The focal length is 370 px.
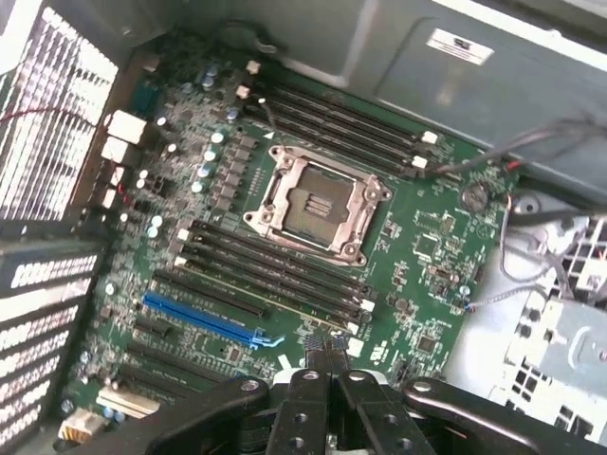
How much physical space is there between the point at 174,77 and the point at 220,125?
5.3 centimetres

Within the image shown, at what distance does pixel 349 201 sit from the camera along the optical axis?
292 millimetres

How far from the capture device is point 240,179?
0.953ft

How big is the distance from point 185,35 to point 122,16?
3.44 inches

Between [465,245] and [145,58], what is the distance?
28.2cm

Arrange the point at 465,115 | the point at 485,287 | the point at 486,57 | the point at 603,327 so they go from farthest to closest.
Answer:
the point at 485,287 > the point at 465,115 > the point at 603,327 > the point at 486,57

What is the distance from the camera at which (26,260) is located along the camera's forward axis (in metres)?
0.20

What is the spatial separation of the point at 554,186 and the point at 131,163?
34.7cm

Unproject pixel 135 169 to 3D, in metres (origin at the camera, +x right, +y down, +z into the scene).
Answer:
(-0.132, -0.050, 0.292)

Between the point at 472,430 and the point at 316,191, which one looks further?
the point at 316,191

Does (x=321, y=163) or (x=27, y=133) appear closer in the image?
(x=27, y=133)

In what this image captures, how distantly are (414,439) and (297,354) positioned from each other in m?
0.23

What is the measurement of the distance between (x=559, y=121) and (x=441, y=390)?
20.1cm

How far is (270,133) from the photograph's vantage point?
0.29 m

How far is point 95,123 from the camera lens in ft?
0.83

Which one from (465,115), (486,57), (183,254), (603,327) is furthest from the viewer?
(183,254)

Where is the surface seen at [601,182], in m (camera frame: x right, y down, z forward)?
(0.230, -0.038, 0.284)

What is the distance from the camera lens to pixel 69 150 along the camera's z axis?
0.783ft

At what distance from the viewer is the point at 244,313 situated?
0.30m

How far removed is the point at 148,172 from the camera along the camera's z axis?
29.1 centimetres

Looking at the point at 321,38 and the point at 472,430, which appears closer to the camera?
the point at 472,430

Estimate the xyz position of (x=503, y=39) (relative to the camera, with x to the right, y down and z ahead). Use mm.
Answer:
(94, -90, 172)

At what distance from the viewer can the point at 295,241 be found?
295mm
